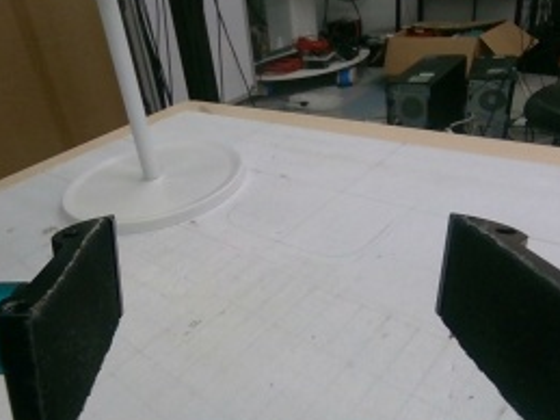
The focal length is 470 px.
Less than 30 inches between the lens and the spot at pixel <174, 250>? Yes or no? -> Yes.
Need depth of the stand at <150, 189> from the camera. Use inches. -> Its depth is about 19.8 inches.
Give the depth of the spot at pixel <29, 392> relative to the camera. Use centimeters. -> I'd estimate 6.3 centimeters.
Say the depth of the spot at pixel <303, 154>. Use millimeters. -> Roughly 560 millimeters.
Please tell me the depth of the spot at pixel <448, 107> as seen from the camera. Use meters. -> Around 1.846 meters.
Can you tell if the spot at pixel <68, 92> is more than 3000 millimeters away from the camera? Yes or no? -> No.
